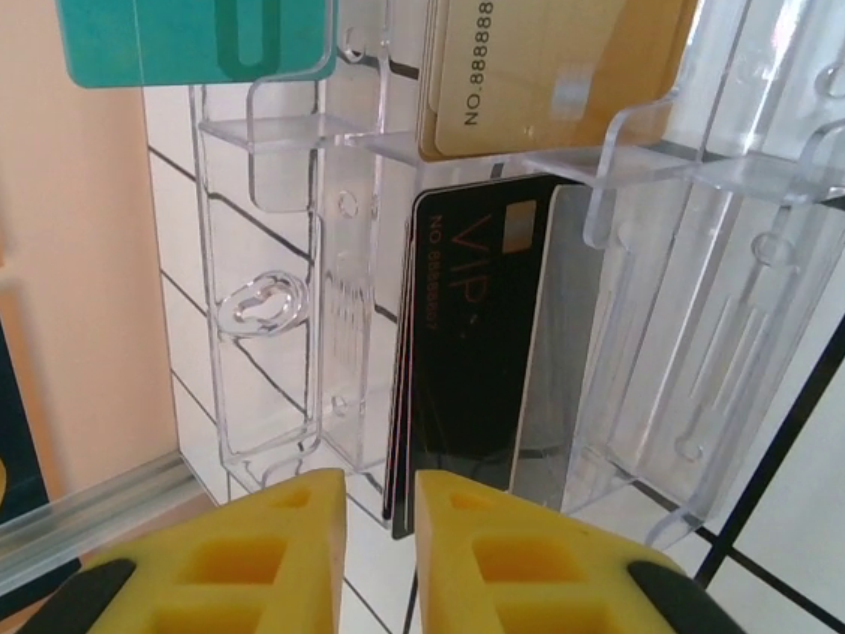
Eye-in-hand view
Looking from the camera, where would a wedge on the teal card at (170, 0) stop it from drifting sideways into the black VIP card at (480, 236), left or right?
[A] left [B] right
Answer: [B]
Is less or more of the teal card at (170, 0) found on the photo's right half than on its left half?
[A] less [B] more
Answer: [A]
